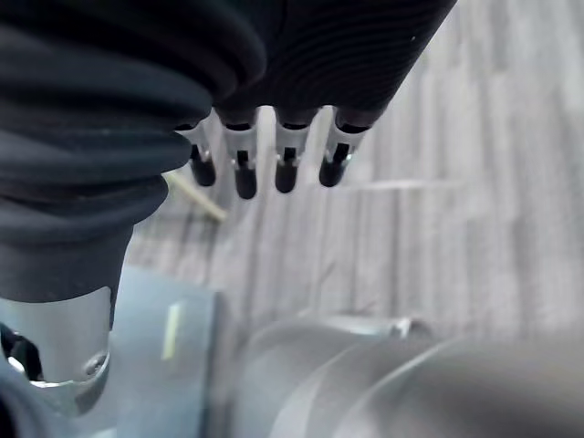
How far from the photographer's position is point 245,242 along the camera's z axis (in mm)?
658

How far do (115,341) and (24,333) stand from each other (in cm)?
35.3

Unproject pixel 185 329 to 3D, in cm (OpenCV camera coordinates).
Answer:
(-18.8, 19.0, 52.7)

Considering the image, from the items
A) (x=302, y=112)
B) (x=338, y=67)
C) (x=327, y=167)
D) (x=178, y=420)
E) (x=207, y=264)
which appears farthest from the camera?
(x=207, y=264)

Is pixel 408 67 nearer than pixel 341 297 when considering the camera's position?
Yes

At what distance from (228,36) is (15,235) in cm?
4.8

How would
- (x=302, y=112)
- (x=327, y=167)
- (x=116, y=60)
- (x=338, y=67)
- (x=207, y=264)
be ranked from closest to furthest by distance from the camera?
(x=116, y=60) < (x=338, y=67) < (x=302, y=112) < (x=327, y=167) < (x=207, y=264)

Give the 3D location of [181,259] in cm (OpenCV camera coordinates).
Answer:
(-26.5, 7.6, 70.7)

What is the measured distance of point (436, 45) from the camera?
2.207 ft

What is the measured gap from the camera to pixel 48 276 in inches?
2.20

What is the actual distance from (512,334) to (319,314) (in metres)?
0.303

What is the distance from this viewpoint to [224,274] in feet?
2.124

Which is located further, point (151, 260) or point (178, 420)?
point (151, 260)

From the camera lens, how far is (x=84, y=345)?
4.31 inches

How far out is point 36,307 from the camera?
0.086m

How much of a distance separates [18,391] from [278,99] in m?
0.411

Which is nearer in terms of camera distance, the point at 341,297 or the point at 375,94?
the point at 375,94

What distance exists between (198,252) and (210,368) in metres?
0.268

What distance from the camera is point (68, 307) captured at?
90mm

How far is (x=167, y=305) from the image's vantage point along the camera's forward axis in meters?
0.489

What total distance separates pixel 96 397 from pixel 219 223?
0.563 metres

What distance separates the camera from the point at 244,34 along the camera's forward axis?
43 millimetres

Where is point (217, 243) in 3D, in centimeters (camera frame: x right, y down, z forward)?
(-16.6, 3.2, 68.6)
